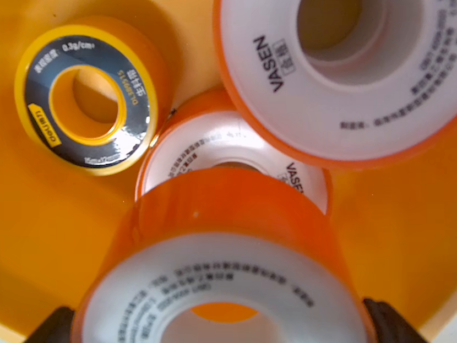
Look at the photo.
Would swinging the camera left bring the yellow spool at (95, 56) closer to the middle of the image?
Yes.
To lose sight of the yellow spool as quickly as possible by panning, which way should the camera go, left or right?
Right.
